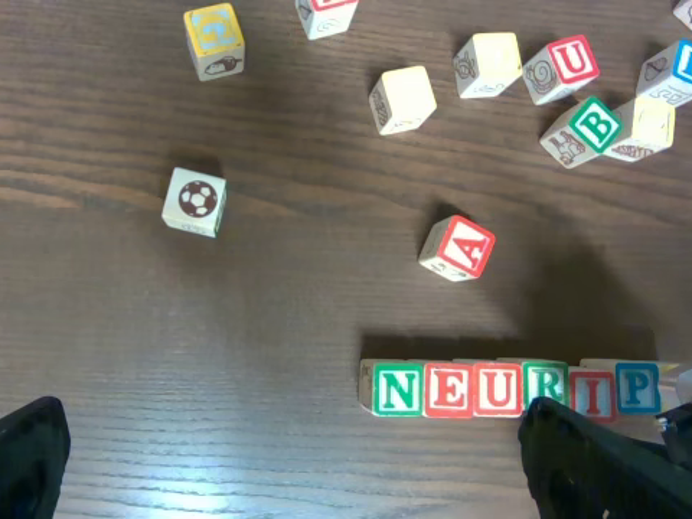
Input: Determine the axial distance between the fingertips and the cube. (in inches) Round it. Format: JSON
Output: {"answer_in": 7}
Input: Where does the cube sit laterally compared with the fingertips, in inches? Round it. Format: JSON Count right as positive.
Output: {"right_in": 4}
